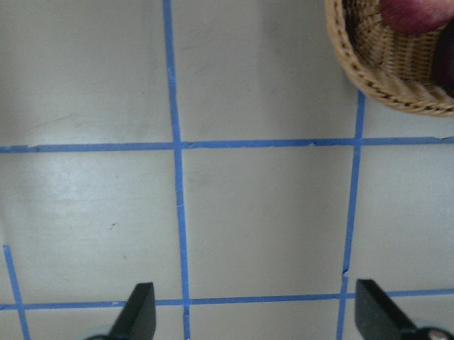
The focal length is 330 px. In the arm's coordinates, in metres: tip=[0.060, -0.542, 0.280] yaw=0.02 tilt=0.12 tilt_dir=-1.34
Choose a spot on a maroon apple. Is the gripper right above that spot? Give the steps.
Maroon apple: pixel (410, 17)
Going straight down, the gripper lands at: (232, 169)
Gap right in the picture ≈ 0.202 m
Gap up in the picture ≈ 0.180 m
Picture right, in the arm's axes = (cos(yaw), sin(yaw)) = (cos(0.02), sin(0.02)) = (1.000, 0.020)
Picture up, in the arm's axes = (-sin(yaw), cos(yaw)) = (-0.020, 1.000)
Move = gap right × picture right + gap up × picture up = 0.202 × (1.000, 0.020) + 0.180 × (-0.020, 1.000) = (0.198, 0.184) m
New position = tip + move = (0.060, -0.542) + (0.198, 0.184) = (0.258, -0.358) m
Distance to move = √(0.198² + 0.184²) = 0.270 m
Lined up (within 0.02 m)? 0.270 ≥ 0.02, so no
